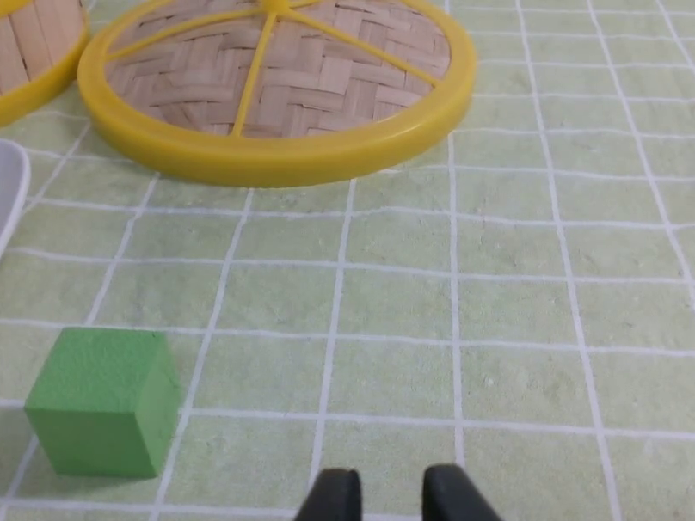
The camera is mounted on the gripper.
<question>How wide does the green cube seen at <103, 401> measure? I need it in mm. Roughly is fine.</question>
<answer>52</answer>
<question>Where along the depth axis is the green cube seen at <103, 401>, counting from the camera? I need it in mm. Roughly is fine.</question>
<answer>238</answer>
